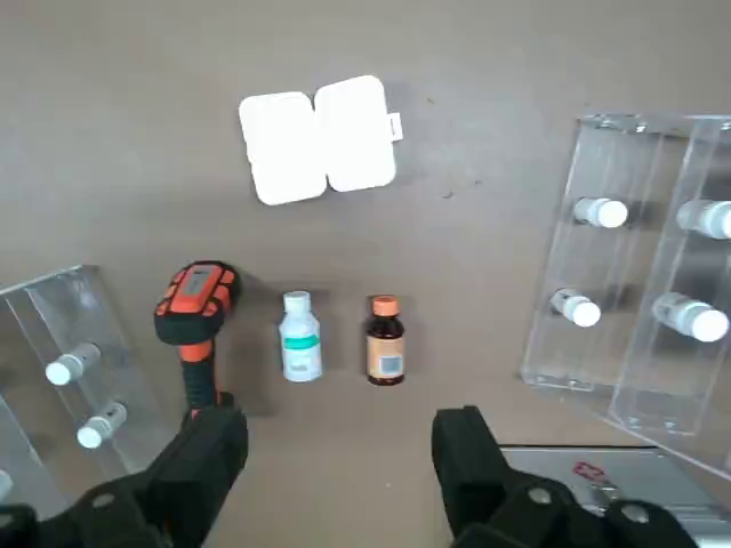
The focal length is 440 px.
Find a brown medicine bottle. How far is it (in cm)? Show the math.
Location: (384, 330)
Opposite edges: (386, 296), (386, 385)
Apparent size = 385 − 296 = 89 px
Real size ≈ 10.3 cm
Depth = focal length × real size ÷ apparent size = 440 × 10.3 ÷ 89 = 50.9 cm
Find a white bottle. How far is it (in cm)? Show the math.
Location: (298, 328)
Opposite edges: (297, 291), (303, 381)
Apparent size = √((303 − 297)² + (381 − 291)²) = 90 px
Real size ≈ 10.3 cm
Depth = focal length × real size ÷ apparent size = 440 × 10.3 ÷ 90 = 50.4 cm
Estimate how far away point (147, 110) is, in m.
0.477
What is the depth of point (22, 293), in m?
0.530
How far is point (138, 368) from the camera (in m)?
0.553
